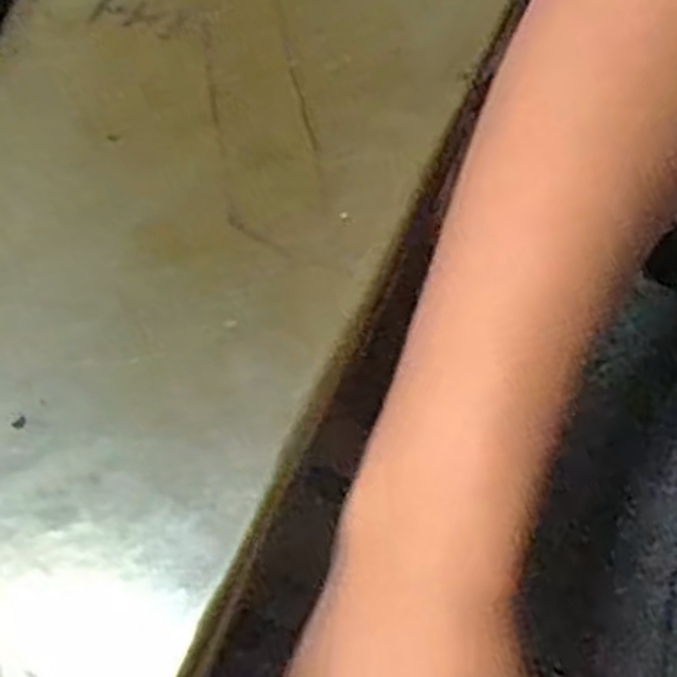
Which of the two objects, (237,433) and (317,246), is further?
(317,246)

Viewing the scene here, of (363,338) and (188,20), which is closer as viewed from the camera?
(363,338)

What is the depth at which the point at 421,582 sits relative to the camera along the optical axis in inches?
9.91

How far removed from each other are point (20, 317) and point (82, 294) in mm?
18

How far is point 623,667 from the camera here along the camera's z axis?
0.40 meters

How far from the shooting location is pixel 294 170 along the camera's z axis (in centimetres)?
30.9

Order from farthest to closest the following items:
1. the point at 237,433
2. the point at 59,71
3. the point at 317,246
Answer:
the point at 59,71
the point at 317,246
the point at 237,433

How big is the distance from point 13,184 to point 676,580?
281 millimetres

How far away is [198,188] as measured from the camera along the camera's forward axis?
307 millimetres

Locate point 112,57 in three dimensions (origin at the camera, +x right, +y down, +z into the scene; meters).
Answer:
(-0.076, -0.095, 0.338)

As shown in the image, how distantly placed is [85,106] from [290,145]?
69 mm

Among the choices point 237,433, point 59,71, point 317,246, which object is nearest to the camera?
point 237,433

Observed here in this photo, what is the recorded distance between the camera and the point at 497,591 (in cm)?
25.0

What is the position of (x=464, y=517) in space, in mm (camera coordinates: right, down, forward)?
(32, 45, 256)

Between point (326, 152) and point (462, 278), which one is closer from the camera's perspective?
point (462, 278)

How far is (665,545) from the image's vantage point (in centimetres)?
39.0

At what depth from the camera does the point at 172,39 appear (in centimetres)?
34.5

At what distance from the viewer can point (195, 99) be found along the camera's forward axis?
327 millimetres

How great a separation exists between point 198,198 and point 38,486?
99 millimetres

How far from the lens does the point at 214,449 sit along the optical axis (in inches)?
10.42

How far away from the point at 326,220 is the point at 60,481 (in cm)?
10.7

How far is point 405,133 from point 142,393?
0.384ft

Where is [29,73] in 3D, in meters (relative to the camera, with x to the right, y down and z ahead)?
(-0.104, -0.089, 0.337)
